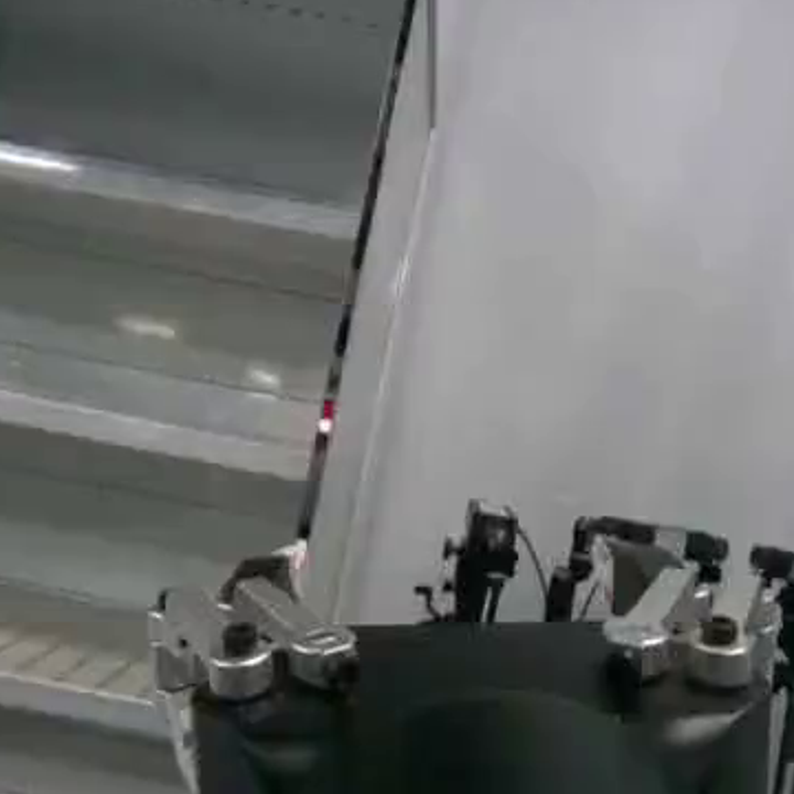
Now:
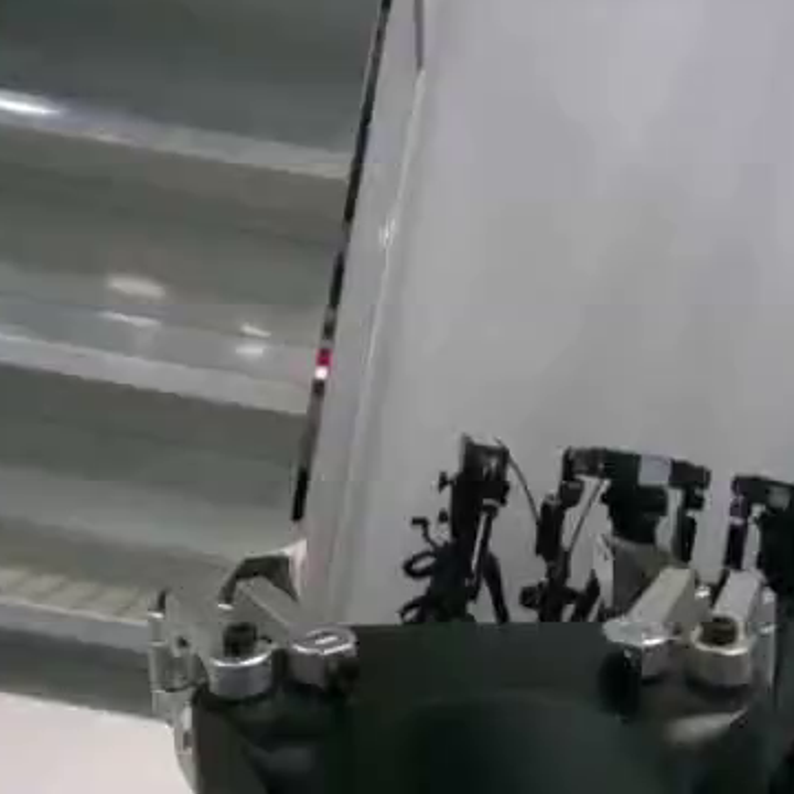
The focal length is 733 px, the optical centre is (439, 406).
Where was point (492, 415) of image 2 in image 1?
[498, 480]
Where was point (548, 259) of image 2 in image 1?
[559, 319]
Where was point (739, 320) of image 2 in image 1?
[755, 385]
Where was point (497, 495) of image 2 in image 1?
[504, 567]
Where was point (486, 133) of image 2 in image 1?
[498, 193]
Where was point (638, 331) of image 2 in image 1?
[651, 394]
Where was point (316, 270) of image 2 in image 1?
[322, 327]
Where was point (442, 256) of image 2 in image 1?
[452, 315]
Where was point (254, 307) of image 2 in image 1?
[258, 365]
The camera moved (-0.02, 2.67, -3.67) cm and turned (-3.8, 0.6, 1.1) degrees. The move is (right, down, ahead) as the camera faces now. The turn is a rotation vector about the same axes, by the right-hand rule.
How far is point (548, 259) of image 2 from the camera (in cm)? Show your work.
Match in image 1: (559, 319)
Lens distortion: small
Without the rotation = (559, 319) rotated by (3.8, -0.6, -1.1) degrees = (550, 267)
Disparity in y = 267 - 259 = 8 px, too small to triangulate
Depth: about 159.3 cm
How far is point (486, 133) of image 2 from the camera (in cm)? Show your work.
Match in image 1: (498, 193)
Lens distortion: small
Without the rotation = (498, 193) rotated by (3.8, -0.6, -1.1) degrees = (487, 138)
Disparity in y = 138 - 133 = 5 px, too small to triangulate
Depth: about 158.8 cm
